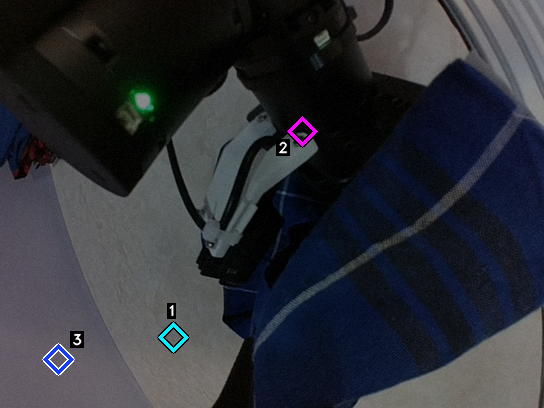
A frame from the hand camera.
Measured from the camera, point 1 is 15.9in away.
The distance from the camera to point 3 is 15.5in.
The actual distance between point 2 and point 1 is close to 16.1in.
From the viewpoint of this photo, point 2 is 4.9in away.
